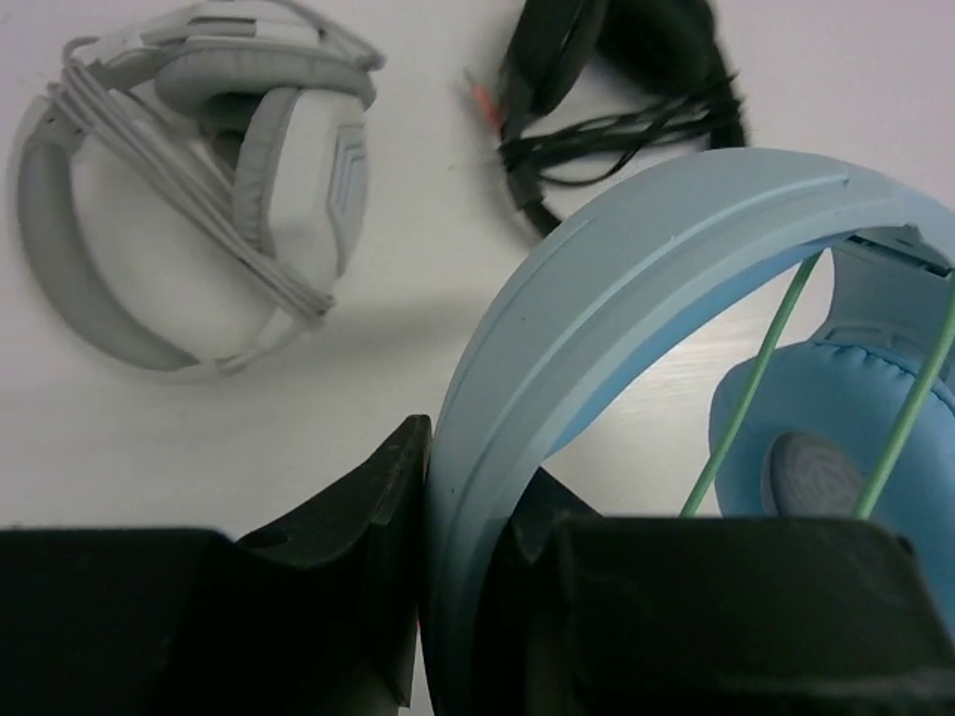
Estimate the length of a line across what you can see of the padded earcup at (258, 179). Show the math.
Real size ≈ 7.6 cm
Endpoints: (249, 240), (273, 90)
Apparent size = √((273 - 249)² + (240 - 90)²) = 152 px
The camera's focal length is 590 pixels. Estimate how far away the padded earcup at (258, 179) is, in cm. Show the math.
Depth = focal length × real size / apparent size = 590 × 7.6 / 152 = 29.5 cm
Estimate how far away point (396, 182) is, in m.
0.39
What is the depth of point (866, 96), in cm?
41.7
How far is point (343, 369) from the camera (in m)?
0.38
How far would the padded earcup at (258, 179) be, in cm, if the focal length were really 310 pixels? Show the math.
Depth = focal length × real size / apparent size = 310 × 7.6 / 152 = 15.5 cm
